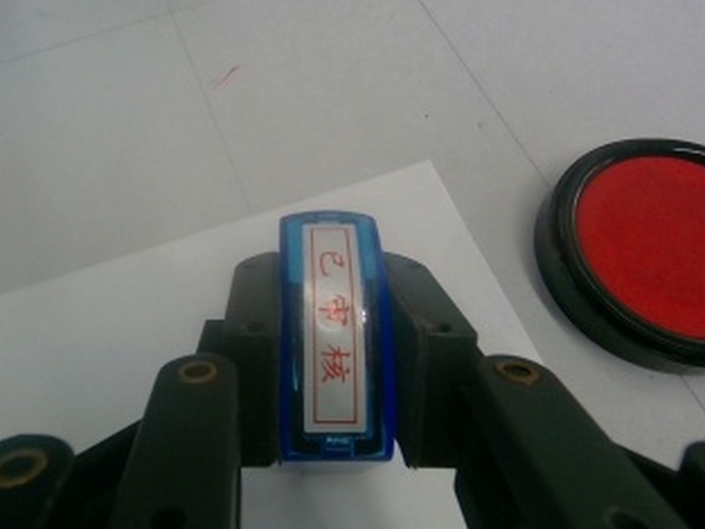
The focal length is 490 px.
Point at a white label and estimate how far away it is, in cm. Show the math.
Pixel: (334, 352)
Edge pixels: (333, 225), (335, 430)
Apparent size = sqrt((335 - 333)^2 + (430 - 225)^2) = 205 px
Physical size ≈ 3.9 cm
Depth = focal length * physical size / apparent size = 490 * 3.9 / 205 = 9.3 cm
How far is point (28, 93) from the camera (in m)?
0.179
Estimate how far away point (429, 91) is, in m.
0.172
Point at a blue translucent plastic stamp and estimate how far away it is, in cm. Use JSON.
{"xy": [338, 410], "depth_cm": 8.5}
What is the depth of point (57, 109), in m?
0.176
